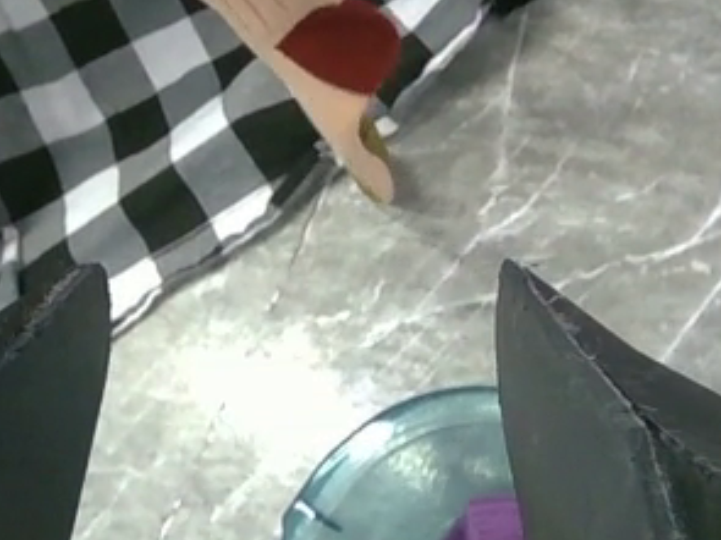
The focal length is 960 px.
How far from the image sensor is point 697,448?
8.1cm

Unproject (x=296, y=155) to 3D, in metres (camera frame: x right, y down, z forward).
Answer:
(-0.036, -0.064, 0.531)

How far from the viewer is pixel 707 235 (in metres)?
0.45

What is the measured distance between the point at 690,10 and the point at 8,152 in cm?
41.0

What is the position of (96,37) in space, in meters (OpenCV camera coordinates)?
(-0.166, -0.146, 0.587)

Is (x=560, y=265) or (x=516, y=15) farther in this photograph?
(x=516, y=15)

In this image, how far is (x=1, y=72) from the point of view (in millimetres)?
572

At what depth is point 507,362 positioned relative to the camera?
14.0 cm

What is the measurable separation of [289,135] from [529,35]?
0.14 metres

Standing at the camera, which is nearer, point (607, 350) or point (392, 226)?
point (607, 350)

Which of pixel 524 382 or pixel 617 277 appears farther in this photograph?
pixel 617 277

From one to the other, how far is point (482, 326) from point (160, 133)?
23.7 cm

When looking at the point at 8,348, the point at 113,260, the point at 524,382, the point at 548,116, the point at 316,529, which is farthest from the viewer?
the point at 113,260

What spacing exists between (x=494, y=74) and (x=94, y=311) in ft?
1.38

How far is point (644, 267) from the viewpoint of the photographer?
45.7 centimetres

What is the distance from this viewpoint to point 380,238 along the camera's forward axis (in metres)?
0.51

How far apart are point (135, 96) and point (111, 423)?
208mm

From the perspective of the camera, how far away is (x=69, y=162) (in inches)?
23.45

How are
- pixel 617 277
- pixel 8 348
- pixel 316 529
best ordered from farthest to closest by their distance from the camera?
pixel 617 277, pixel 316 529, pixel 8 348

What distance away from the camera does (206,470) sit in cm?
48.7

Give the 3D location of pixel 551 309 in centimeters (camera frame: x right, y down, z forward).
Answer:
(2.4, 0.5, 12.4)

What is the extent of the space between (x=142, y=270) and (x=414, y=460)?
23.3 cm

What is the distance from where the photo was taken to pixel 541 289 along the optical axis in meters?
0.13
